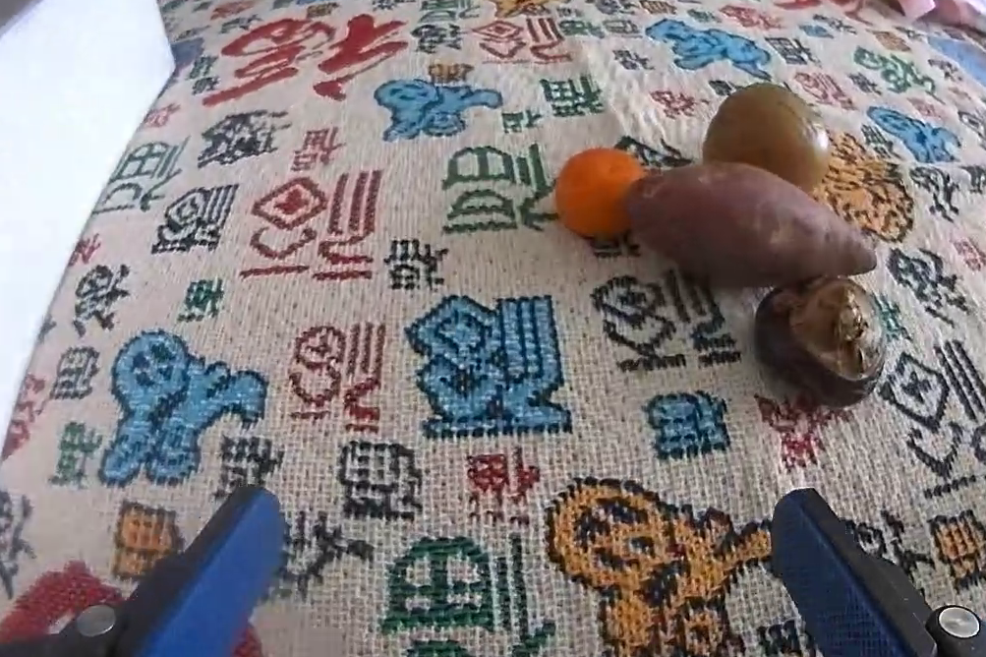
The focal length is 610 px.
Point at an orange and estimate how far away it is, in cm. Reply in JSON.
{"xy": [593, 181], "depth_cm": 19.7}
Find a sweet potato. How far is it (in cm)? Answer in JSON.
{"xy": [735, 225], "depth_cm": 17.1}
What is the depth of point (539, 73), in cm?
29.4
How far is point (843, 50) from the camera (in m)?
0.341
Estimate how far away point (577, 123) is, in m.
0.262
